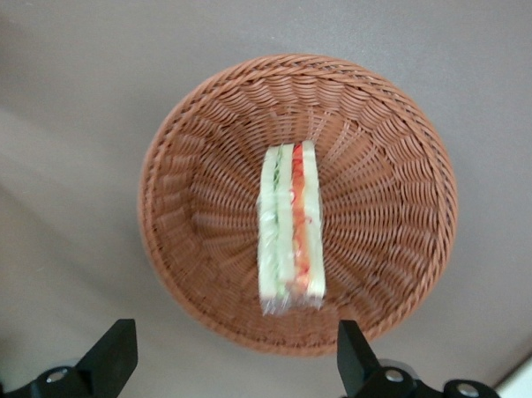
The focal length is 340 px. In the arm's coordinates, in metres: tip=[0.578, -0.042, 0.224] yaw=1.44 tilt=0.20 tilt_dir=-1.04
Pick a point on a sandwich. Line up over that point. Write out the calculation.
Sandwich: at (290, 228)
Going straight down, the gripper lands at: (271, 241)
Offset right in the image ≈ 0.014 m
Offset up in the image ≈ 0.008 m
Image right, in the arm's axes = (cos(yaw), sin(yaw)) = (cos(1.44), sin(1.44)) = (0.130, 0.991)
Image up, in the arm's axes = (-sin(yaw), cos(yaw)) = (-0.991, 0.130)
Move = offset right * image right + offset up * image up = 0.014 * (0.130, 0.991) + 0.008 * (-0.991, 0.130) = (-0.006, 0.015) m
New position = tip + move = (0.578, -0.042) + (-0.006, 0.015) = (0.572, -0.027) m
Length of the move = sqrt((-0.006)^2 + 0.015^2) = 0.016 m
Already lined up (within 0.02 m)? 0.016 < 0.02, so yes
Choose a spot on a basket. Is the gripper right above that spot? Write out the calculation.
Basket: at (192, 220)
Going straight down, the gripper lands at: (271, 241)
Offset right in the image ≈ -0.101 m
Offset up in the image ≈ -0.016 m (measured parallel to the ground, though from here the point appears above the landing spot)
Image right, in the arm's axes = (cos(yaw), sin(yaw)) = (cos(1.44), sin(1.44)) = (0.130, 0.991)
Image up, in the arm's axes = (-sin(yaw), cos(yaw)) = (-0.991, 0.130)
Move = offset right * image right + offset up * image up = -0.101 * (0.130, 0.991) + (-0.016) * (-0.991, 0.130) = (0.003, -0.102) m
New position = tip + move = (0.578, -0.042) + (0.003, -0.102) = (0.581, -0.144) m
Length of the move = sqrt(0.003^2 + (-0.102)^2) = 0.102 m
Lined up (within 0.02 m)? 0.102 >= 0.02, so no
